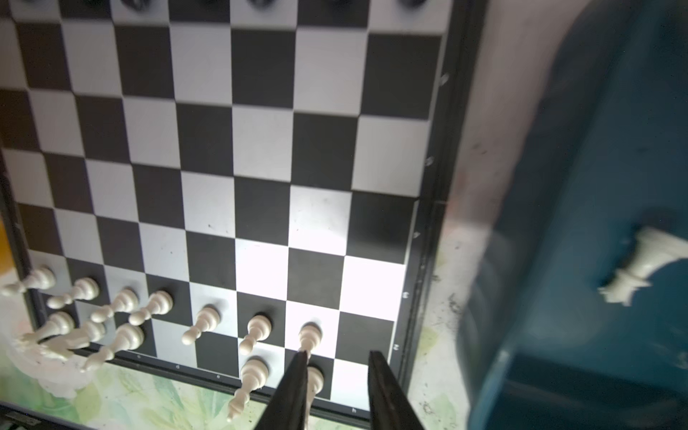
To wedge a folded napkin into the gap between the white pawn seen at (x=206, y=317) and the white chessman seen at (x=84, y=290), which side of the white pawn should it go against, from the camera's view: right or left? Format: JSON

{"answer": "left"}

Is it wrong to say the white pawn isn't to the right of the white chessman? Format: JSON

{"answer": "yes"}

